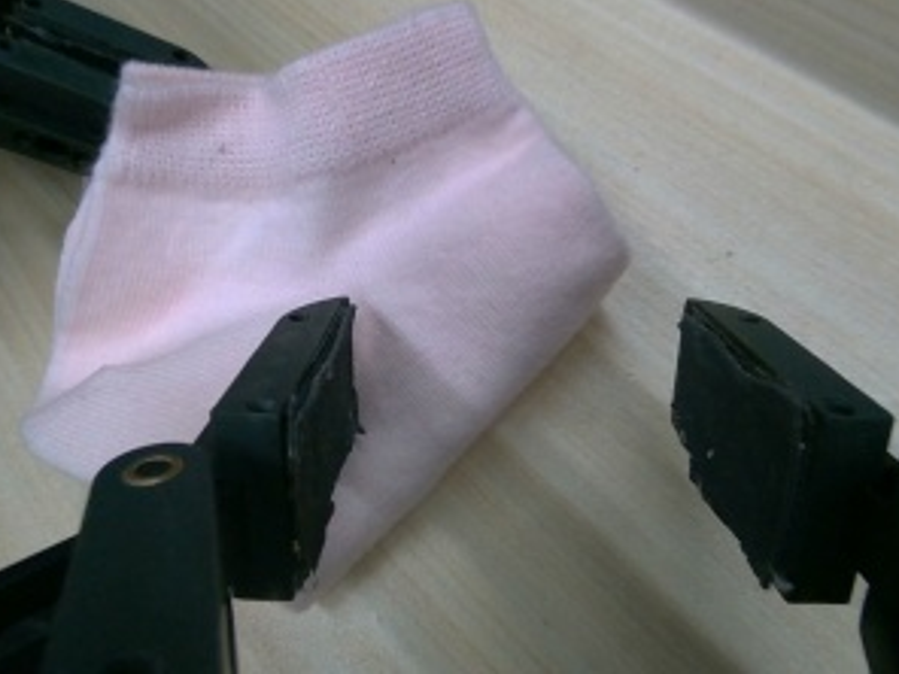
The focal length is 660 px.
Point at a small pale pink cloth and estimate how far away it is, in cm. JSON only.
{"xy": [362, 177], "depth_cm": 11.8}
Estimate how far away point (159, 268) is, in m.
0.122
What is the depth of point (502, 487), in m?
0.118
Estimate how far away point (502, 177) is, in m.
0.114
